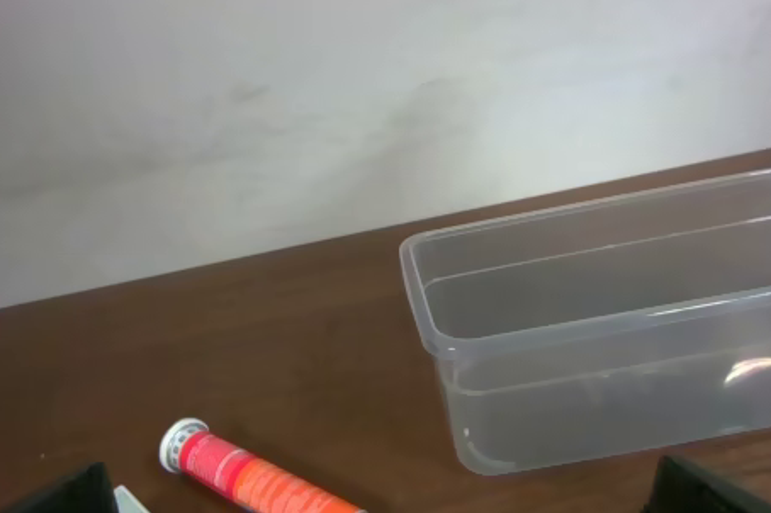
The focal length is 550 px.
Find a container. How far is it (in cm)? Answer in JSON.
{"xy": [654, 318], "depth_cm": 24.6}
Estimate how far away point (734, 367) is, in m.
0.27
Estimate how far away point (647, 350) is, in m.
0.26
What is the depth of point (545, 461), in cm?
29.8
